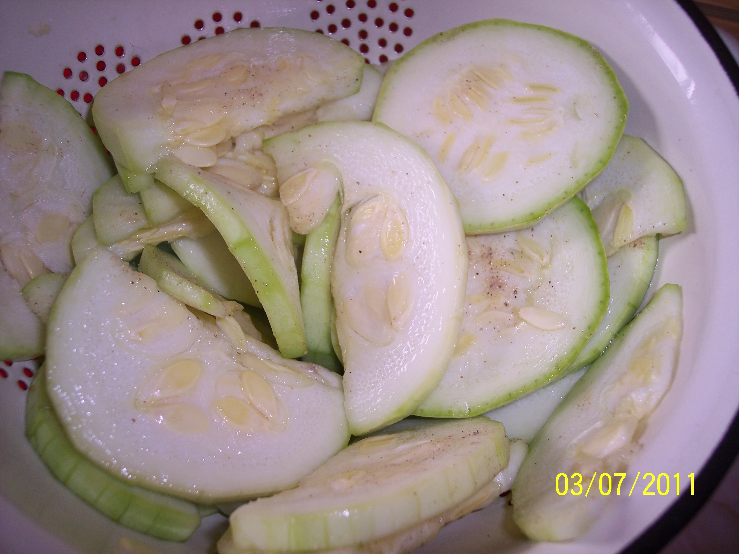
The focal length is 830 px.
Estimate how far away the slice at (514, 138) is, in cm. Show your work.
Edge pixels: (433, 35), (569, 199)
Physical size ~ 7.4 cm
Size in pixels = sqrt((569 - 433)**2 + (199 - 35)**2) = 213 px
Depth = focal length * physical size / size in pixels = 830 * 7.4 / 213 = 28.8 cm
